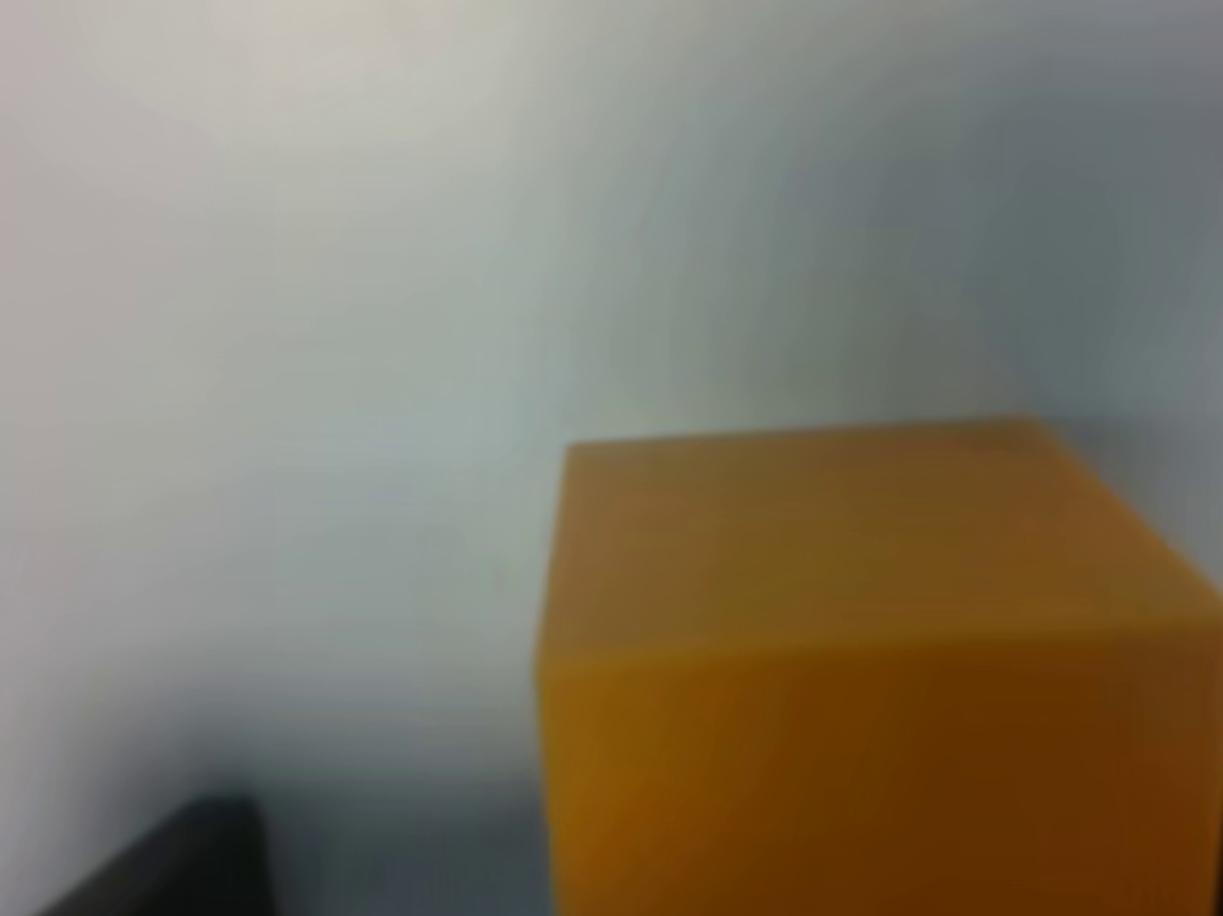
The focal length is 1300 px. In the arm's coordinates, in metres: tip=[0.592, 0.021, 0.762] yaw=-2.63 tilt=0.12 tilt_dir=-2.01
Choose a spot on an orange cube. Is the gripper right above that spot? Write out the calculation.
Orange cube: at (880, 730)
Spot straight below the gripper: (718, 841)
Gap right in the image ≈ 0.006 m
Gap up in the image ≈ 0.025 m
Image right, in the arm's axes = (cos(yaw), sin(yaw)) = (cos(-2.63), sin(-2.63)) = (-0.872, -0.490)
Image up, in the arm's axes = (-sin(yaw), cos(yaw)) = (0.490, -0.872)
Move = gap right × image right + gap up × image up = 0.006 × (-0.872, -0.490) + 0.025 × (0.490, -0.872) = (0.007, -0.025) m
New position = tip + move = (0.592, 0.021) + (0.007, -0.025) = (0.599, -0.004) m
Length of the move = √(0.007² + (-0.025)²) = 0.026 m
Lined up (within 0.02 m)? 0.026 ≥ 0.02, so no
